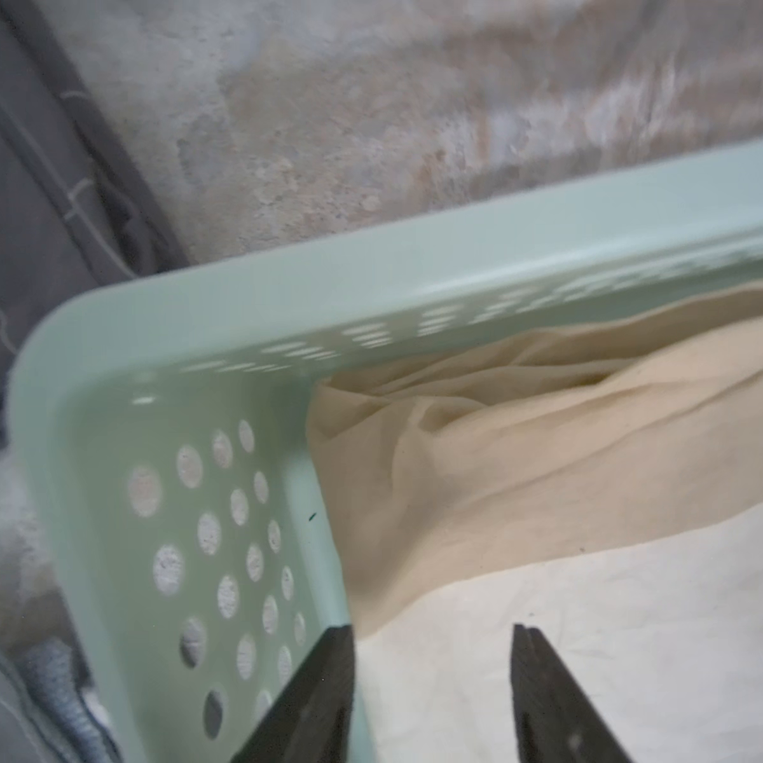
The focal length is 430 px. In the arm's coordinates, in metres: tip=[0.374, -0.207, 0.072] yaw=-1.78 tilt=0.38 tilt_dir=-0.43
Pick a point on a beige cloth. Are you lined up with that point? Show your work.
Beige cloth: pixel (506, 454)
Going straight down, the gripper lands at: (431, 547)
Error right in the image ~ 0.024 m
Error up in the image ~ 0.029 m
Image right, in the arm's axes = (cos(yaw), sin(yaw)) = (cos(-1.78), sin(-1.78)) = (-0.208, -0.978)
Image up, in the arm's axes = (-sin(yaw), cos(yaw)) = (0.978, -0.208)
Move = error right * image right + error up * image up = 0.024 * (-0.208, -0.978) + 0.029 * (0.978, -0.208) = (0.023, -0.030) m
New position = tip + move = (0.374, -0.207) + (0.023, -0.030) = (0.397, -0.237) m
Distance to move = sqrt(0.023**2 + (-0.030)**2) = 0.038 m
Lined up (within 0.02 m)? 0.038 >= 0.02, so no
